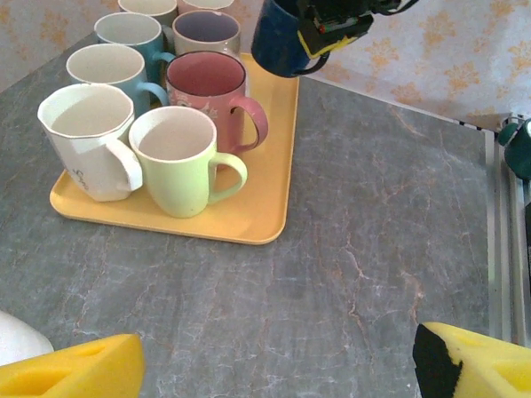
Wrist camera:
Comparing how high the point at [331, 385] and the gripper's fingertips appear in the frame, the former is lower.
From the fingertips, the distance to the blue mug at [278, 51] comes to 40.8 centimetres.
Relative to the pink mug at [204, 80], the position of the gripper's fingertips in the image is lower.
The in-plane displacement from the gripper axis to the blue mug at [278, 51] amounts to 0.1 centimetres to the left and 6.3 centimetres up.
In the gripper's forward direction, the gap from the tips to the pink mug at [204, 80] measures 37.5 centimetres.
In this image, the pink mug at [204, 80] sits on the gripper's left.
